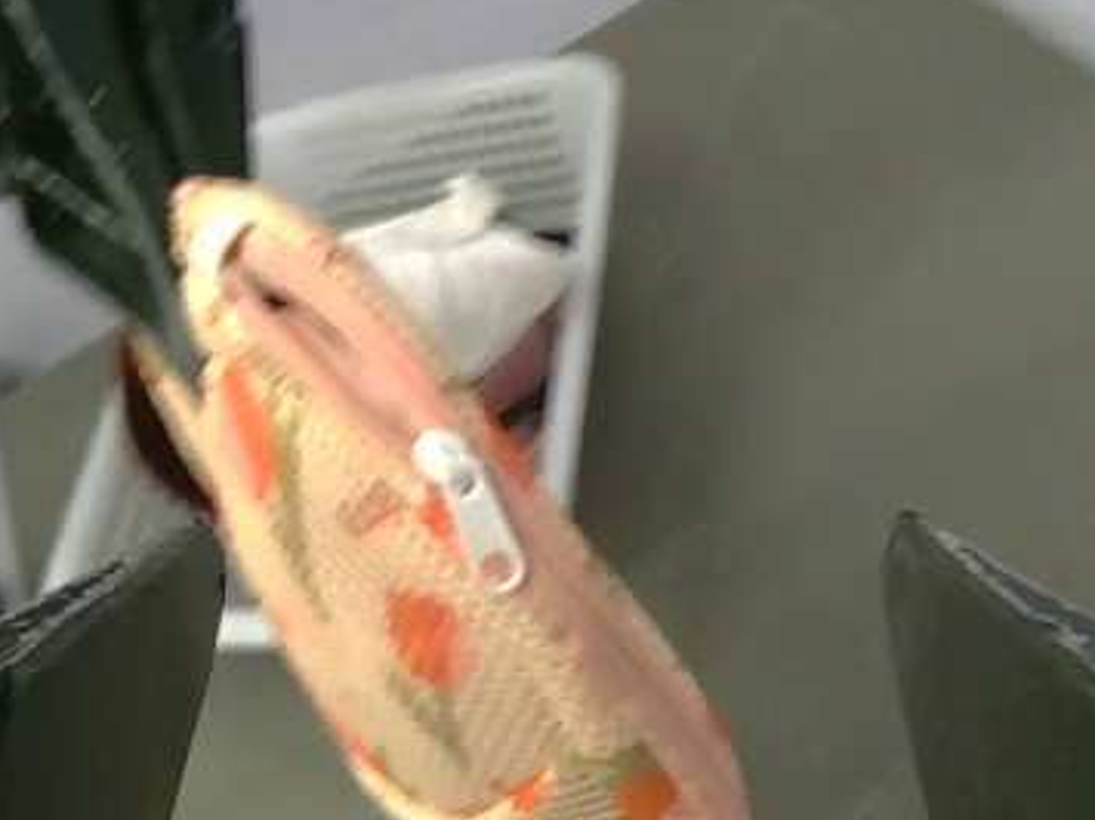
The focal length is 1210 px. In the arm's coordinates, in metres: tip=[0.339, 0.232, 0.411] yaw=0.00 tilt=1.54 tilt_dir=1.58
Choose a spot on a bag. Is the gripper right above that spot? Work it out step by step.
Bag: pixel (498, 685)
Where the gripper would land: (684, 764)
Error right in the picture ≈ -0.028 m
Error up in the picture ≈ 0.011 m
Picture right, in the arm's axes = (cos(yaw), sin(yaw)) = (cos(0.00), sin(0.00)) = (1.000, 0.000)
Picture up, in the arm's axes = (-sin(yaw), cos(yaw)) = (0.000, 1.000)
Move = error right × picture right + error up × picture up = -0.028 × (1.000, 0.000) + 0.011 × (0.000, 1.000) = (-0.028, 0.011) m
Target = tip + move = (0.339, 0.232) + (-0.028, 0.011) = (0.311, 0.243) m
Length of the move = √((-0.028)² + 0.011²) = 0.030 m
Lined up (within 0.02 m)? 0.030 ≥ 0.02, so no
